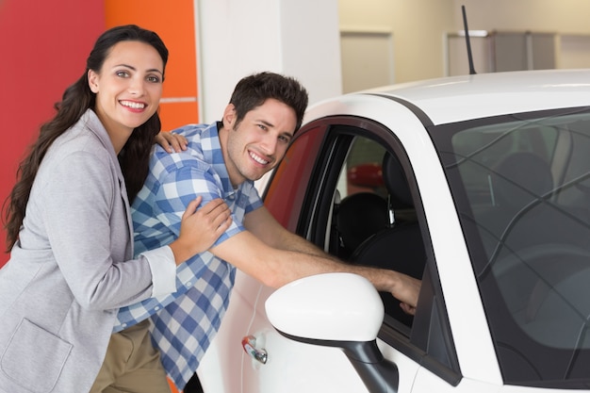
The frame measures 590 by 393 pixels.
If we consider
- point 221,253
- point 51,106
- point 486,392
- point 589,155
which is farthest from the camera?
point 51,106

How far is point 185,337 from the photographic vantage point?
2.14 metres

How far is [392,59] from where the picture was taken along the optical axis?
8.68 meters

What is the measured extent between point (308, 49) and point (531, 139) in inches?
137

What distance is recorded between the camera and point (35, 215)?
5.91 ft

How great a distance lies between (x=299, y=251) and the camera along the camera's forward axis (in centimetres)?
215

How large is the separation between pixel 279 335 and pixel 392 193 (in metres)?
0.70

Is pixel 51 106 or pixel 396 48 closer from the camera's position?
pixel 51 106

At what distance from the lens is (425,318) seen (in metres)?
1.43

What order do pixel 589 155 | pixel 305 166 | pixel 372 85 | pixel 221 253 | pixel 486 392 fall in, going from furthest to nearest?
pixel 372 85, pixel 305 166, pixel 221 253, pixel 589 155, pixel 486 392

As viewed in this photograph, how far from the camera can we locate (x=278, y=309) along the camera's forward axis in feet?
4.61

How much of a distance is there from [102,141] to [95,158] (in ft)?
0.41

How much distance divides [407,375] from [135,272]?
671mm

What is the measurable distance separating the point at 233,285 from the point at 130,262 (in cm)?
58

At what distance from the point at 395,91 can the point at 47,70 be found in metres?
3.78

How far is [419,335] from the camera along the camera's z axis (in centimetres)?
143

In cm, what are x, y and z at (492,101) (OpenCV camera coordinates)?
(42, -20, 170)

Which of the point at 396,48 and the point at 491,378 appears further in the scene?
the point at 396,48

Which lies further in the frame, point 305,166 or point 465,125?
point 305,166

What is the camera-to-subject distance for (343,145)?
227cm

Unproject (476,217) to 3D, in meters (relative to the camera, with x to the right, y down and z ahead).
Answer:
(0.33, 0.04, 1.45)

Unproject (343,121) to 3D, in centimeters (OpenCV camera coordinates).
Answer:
(13, -20, 209)

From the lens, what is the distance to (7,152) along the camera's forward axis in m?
5.08
